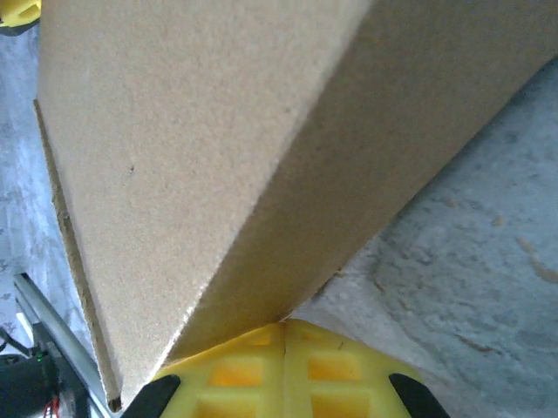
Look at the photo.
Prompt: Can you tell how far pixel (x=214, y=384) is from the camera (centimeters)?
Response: Pixel (x=214, y=384) sits about 6.4 cm away.

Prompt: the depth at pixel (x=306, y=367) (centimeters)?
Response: About 6.7 cm from the camera.

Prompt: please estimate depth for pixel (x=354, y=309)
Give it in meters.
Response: 0.089 m or so.

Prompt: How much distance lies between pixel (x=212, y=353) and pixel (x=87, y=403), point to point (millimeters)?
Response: Around 338 mm.

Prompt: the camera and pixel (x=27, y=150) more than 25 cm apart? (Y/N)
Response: Y

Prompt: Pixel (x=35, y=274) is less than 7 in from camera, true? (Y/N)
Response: N

